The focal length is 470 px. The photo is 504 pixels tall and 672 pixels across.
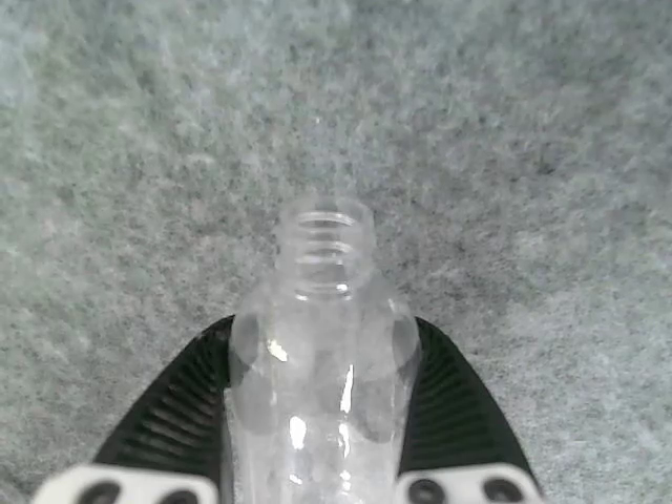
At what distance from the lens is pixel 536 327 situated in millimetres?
132

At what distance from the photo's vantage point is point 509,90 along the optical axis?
107mm

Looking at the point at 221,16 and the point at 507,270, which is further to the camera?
the point at 507,270

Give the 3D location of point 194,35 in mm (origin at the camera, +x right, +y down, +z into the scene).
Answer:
(-33, -47, 104)

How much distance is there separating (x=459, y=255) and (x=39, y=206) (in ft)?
0.356

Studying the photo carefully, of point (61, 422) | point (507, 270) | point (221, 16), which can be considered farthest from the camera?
point (61, 422)

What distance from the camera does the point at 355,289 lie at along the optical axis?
0.119m

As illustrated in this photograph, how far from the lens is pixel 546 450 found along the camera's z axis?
151 millimetres

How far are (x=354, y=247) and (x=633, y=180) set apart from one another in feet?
0.226

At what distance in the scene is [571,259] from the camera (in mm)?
123

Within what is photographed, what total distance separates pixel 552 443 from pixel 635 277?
0.060 m

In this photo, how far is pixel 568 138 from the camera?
0.111 meters

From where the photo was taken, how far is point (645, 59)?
10.3 cm

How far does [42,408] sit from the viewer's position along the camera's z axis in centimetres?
14.8

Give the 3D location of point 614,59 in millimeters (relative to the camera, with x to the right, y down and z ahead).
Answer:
(59, -42, 103)

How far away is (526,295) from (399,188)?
0.046 metres

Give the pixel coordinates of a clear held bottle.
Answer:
(320, 419)

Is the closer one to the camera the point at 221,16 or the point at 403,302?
the point at 221,16
